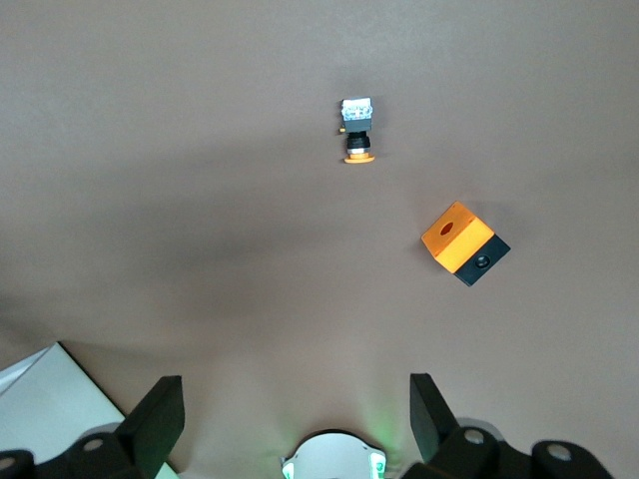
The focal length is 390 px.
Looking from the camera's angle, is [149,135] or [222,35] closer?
[222,35]

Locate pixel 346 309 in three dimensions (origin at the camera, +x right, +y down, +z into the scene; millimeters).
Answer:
(38, 105, 590)

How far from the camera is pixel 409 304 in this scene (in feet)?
1.927

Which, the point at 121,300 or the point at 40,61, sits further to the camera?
the point at 121,300

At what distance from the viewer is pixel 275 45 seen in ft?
1.488

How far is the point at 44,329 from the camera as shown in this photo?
0.598 meters

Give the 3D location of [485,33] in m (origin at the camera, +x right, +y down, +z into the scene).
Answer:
(0.193, -0.244, 0.450)

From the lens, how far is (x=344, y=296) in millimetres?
582

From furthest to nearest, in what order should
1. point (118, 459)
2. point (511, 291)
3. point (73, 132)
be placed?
1. point (511, 291)
2. point (73, 132)
3. point (118, 459)

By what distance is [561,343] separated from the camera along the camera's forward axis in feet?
2.019

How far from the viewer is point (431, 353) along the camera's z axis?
2.037 ft

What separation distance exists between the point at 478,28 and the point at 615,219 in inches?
12.92

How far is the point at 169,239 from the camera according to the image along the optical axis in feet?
1.789

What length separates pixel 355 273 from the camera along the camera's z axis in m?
0.567

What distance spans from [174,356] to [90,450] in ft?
1.852

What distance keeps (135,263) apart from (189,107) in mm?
240

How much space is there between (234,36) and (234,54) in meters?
0.019

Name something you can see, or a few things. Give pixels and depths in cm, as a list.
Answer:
- yellow-orange-capped button (357,131): 46.5 cm
- orange block (464,243): 47.0 cm
